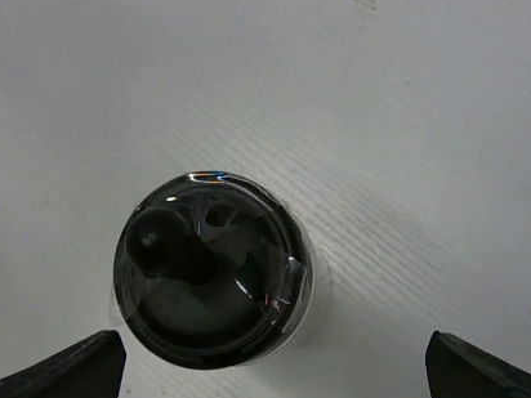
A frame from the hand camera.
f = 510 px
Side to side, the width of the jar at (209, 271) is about 61 millimetres.
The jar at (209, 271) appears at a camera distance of 145 millimetres.
